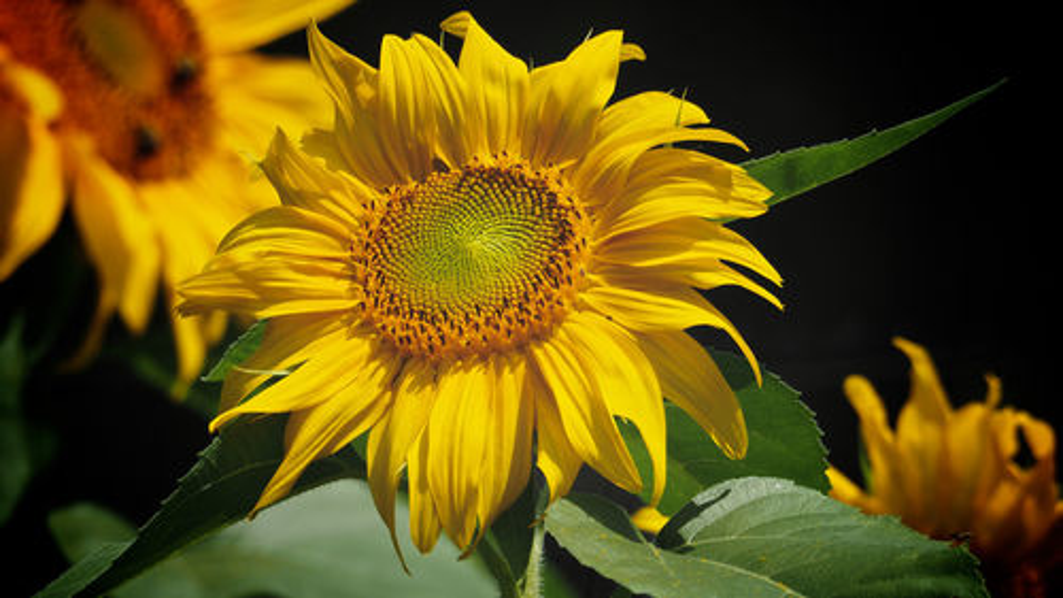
is the wilted sunflower near (485, 277) closer than 23 cm to the camera
(Y/N)
Answer:
N.
How distant is the green leaf near (845, 154) from the wilted sunflower near (485, 277)?
Answer:
Roughly 11.9 cm.
What's the z-distance of the drooping yellow petal near (398, 439) from the camera?
Answer:
Roughly 44.9 cm.
Check: the green leaf near (845, 154) nearer than 70 cm to camera? (Y/N)
Answer:
Y.
What distance is the sunflower center disc near (473, 260) from the camera at?
Answer:
Roughly 49.7 cm.
What is the true 3D distance from the spot at pixel (564, 424) to the drooping yellow petal near (398, 439)?
Answer:
Roughly 4.9 cm.
What's the as-the-crow-flies distance from the sunflower center disc near (473, 260) to the spot at pixel (638, 384)?
Answer:
Roughly 7.9 cm.
